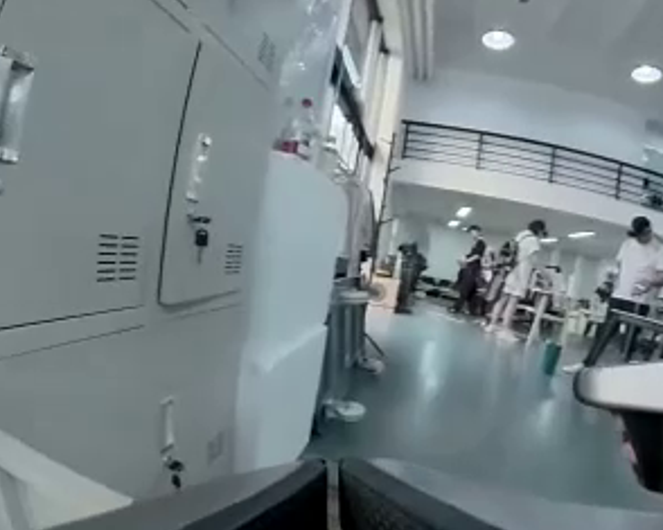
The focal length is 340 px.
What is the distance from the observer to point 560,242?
14.358 ft

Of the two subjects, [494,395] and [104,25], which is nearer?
[104,25]

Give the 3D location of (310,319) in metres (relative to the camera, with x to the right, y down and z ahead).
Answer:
(-0.070, 0.176, 1.094)

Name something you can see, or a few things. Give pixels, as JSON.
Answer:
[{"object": "door", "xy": [19, 483]}]

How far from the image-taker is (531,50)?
4.554 meters

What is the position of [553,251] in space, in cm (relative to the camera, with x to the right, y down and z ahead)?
(316.5, -24.3, 440.1)

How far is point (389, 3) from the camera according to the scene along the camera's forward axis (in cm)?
416.7

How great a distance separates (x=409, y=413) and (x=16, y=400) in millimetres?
1702

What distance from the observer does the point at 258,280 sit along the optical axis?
2.593 feet

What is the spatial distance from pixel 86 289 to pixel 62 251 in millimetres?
60

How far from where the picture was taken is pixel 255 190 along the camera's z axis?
73.6 cm

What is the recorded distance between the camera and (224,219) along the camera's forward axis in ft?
2.070

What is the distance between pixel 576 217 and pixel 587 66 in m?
2.481

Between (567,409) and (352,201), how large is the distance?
2232mm

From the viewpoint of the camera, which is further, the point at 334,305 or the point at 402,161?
the point at 402,161

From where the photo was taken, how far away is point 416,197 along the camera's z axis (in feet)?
16.281

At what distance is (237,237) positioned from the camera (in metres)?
0.694

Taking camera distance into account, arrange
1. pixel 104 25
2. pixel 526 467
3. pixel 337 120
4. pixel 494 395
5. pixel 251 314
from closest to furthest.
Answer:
pixel 104 25 < pixel 251 314 < pixel 526 467 < pixel 494 395 < pixel 337 120
